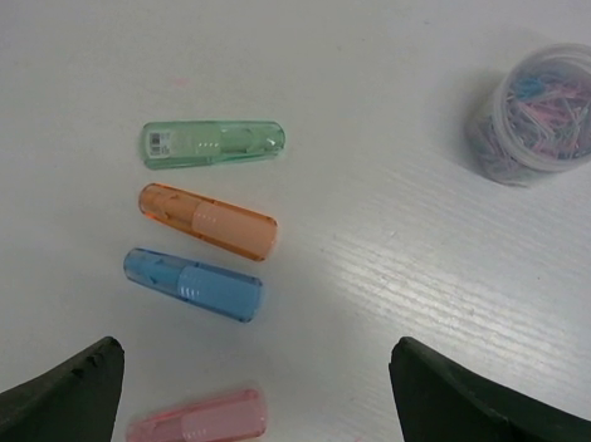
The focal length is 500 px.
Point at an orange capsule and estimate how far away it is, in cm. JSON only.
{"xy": [244, 231], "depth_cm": 28.2}
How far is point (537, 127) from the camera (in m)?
0.24
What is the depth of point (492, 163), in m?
0.27
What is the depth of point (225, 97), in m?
0.30
